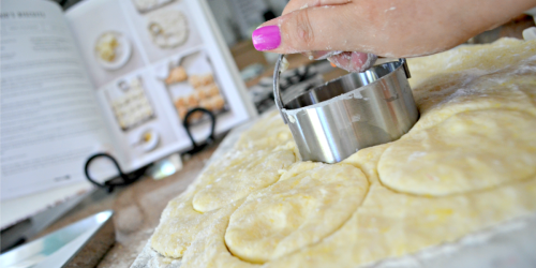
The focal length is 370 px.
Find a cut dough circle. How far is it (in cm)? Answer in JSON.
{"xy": [295, 210], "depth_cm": 17.2}
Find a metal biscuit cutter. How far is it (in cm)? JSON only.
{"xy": [350, 112], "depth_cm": 19.1}
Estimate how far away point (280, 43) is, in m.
0.19
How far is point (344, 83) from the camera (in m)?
0.27
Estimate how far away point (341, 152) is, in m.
0.20
